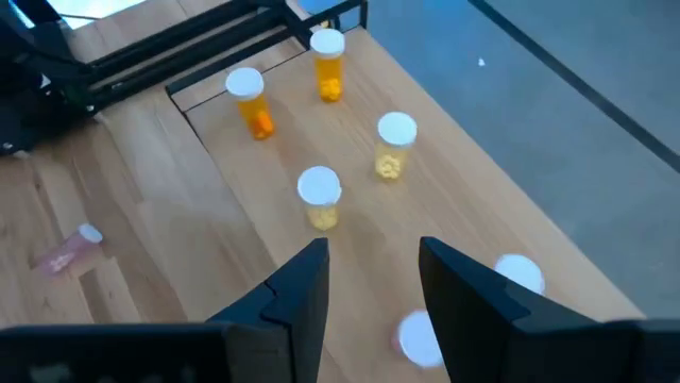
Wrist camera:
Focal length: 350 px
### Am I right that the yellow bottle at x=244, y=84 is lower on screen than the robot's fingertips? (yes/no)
No.

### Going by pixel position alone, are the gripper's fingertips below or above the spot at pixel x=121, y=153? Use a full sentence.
In the shot, the gripper's fingertips are below the spot at pixel x=121, y=153.

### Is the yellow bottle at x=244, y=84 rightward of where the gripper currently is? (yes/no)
No.

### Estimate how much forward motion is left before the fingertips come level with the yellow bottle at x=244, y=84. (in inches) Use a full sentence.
The fingertips would come level with the yellow bottle at x=244, y=84 after a forward move of 6.5 in.

